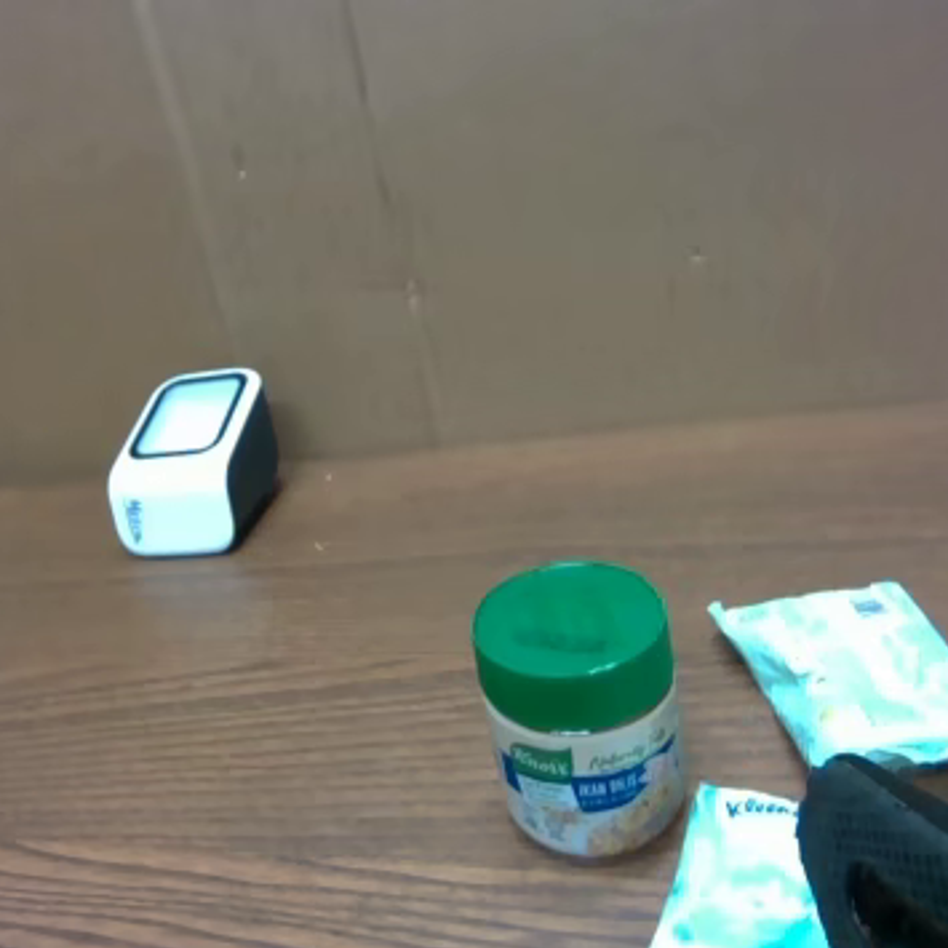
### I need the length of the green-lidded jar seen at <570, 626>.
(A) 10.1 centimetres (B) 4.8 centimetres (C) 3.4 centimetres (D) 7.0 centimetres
A

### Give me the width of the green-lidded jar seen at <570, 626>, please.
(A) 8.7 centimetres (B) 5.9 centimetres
B

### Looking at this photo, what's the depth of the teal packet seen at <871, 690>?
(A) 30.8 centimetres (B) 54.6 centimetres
A

